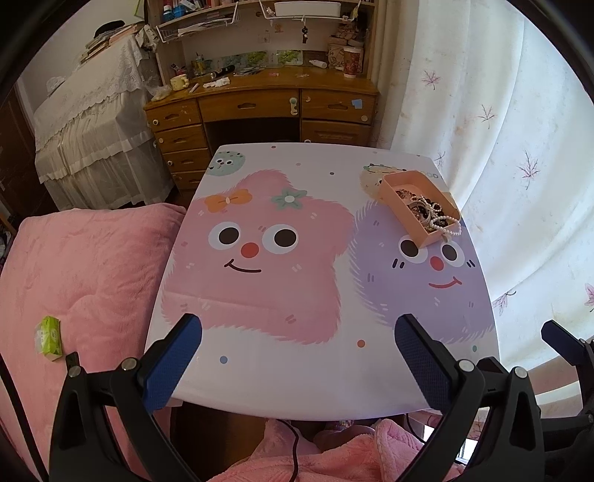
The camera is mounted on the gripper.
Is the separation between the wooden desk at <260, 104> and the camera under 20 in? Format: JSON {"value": false}
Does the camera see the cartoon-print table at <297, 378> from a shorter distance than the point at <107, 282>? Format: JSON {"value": true}
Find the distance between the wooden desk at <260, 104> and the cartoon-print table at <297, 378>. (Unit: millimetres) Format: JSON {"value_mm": 1046}
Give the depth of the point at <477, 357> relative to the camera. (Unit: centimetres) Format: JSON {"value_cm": 28.6}
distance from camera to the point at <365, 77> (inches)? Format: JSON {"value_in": 35.3}
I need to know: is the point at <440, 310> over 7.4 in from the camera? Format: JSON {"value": true}
